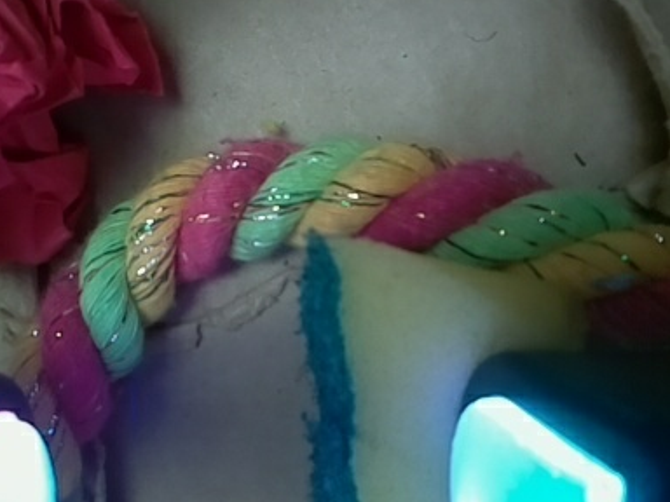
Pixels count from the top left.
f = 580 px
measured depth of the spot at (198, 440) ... 96 mm
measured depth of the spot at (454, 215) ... 79 mm
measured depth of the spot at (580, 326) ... 76 mm
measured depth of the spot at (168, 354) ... 95 mm
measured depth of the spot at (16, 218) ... 79 mm
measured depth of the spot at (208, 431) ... 95 mm
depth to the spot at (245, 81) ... 90 mm
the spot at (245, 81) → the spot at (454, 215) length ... 39 mm
